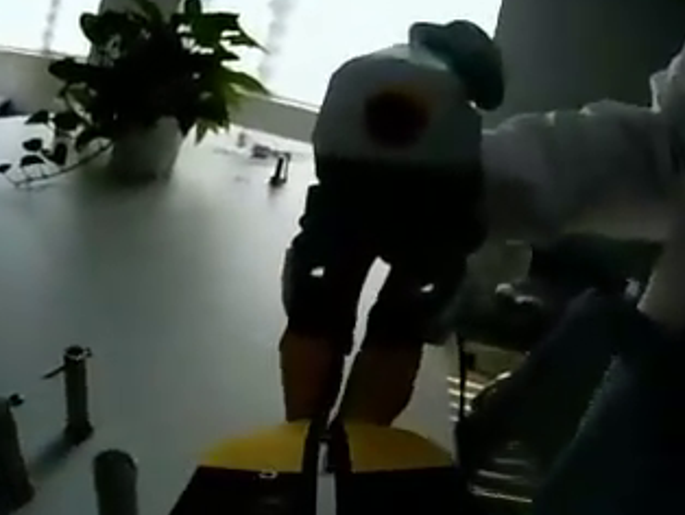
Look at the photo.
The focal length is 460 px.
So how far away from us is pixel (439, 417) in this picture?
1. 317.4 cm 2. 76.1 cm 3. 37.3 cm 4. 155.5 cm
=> 3
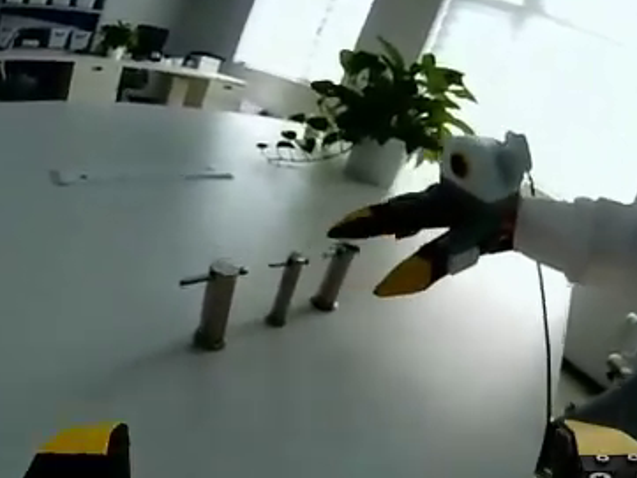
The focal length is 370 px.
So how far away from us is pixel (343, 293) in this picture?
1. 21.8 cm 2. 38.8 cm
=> 2
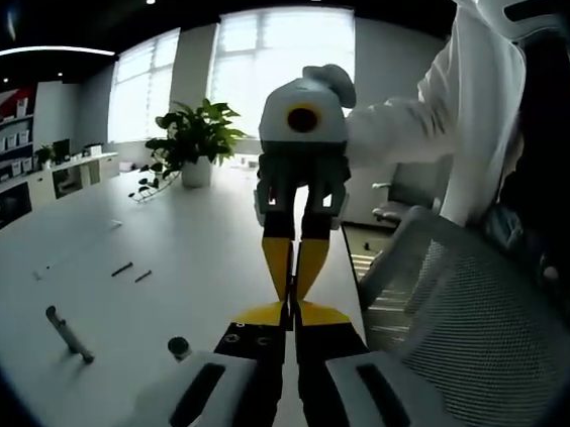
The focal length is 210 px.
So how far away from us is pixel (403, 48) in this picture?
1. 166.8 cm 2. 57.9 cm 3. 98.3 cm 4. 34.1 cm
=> 1
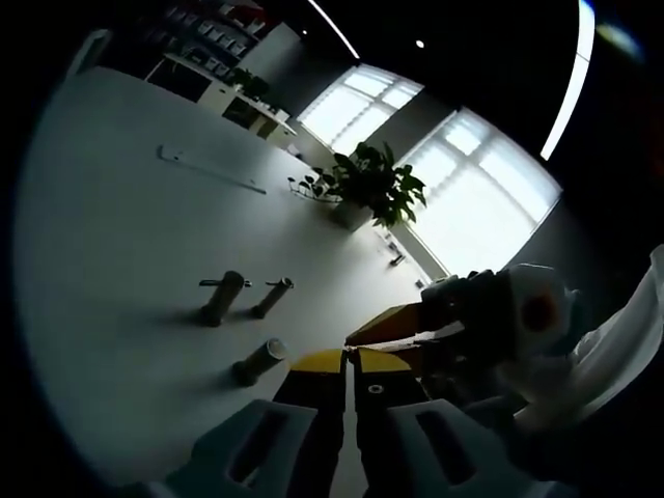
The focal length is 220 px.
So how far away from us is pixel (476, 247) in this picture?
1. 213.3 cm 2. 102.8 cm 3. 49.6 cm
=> 1
